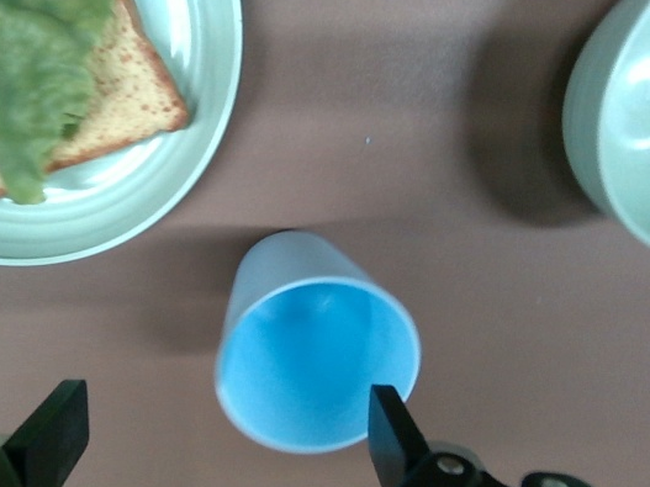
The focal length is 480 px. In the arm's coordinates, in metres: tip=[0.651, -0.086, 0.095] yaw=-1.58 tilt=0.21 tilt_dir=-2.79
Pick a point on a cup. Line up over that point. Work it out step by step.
Cup: pixel (313, 333)
Spot straight below the gripper: (228, 374)
Gap right in the image ≈ 0.045 m
Gap up in the image ≈ -0.019 m (measured parallel to the ground, though from here the point appears above the landing spot)
Image right, in the arm's axes = (cos(yaw), sin(yaw)) = (cos(-1.58), sin(-1.58)) = (-0.009, -1.000)
Image up, in the arm's axes = (-sin(yaw), cos(yaw)) = (1.000, -0.009)
Move = gap right · image right + gap up · image up = 0.045 · (-0.009, -1.000) + (-0.019) · (1.000, -0.009) = (-0.019, -0.045) m
Target = tip + move = (0.651, -0.086) + (-0.019, -0.045) = (0.632, -0.131) m
Length of the move = √((-0.019)² + (-0.045)²) = 0.049 m
Lined up already (within 0.02 m)? 0.049 ≥ 0.02, so no
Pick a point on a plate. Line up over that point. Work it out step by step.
Plate: pixel (102, 201)
Spot straight below the gripper: (228, 374)
Gap right in the image ≈ -0.058 m
Gap up in the image ≈ 0.054 m
Image right, in the arm's axes = (cos(yaw), sin(yaw)) = (cos(-1.58), sin(-1.58)) = (-0.009, -1.000)
Image up, in the arm's axes = (-sin(yaw), cos(yaw)) = (1.000, -0.009)
Move = gap right · image right + gap up · image up = -0.058 · (-0.009, -1.000) + 0.054 · (1.000, -0.009) = (0.055, 0.058) m
Target = tip + move = (0.651, -0.086) + (0.055, 0.058) = (0.706, -0.028) m
Length of the move = √(0.055² + 0.058²) = 0.080 m
Lined up already (within 0.02 m)? 0.080 ≥ 0.02, so no
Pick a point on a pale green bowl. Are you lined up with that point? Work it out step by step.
Pale green bowl: pixel (607, 96)
Spot straight below the gripper: (228, 374)
Gap right in the image ≈ 0.148 m
Gap up in the image ≈ 0.101 m
Image right, in the arm's axes = (cos(yaw), sin(yaw)) = (cos(-1.58), sin(-1.58)) = (-0.009, -1.000)
Image up, in the arm's axes = (-sin(yaw), cos(yaw)) = (1.000, -0.009)
Move = gap right · image right + gap up · image up = 0.148 · (-0.009, -1.000) + 0.101 · (1.000, -0.009) = (0.100, -0.149) m
Target = tip + move = (0.651, -0.086) + (0.100, -0.149) = (0.751, -0.235) m
Length of the move = √(0.100² + (-0.149)²) = 0.179 m
Lined up (within 0.02 m)? 0.179 ≥ 0.02, so no
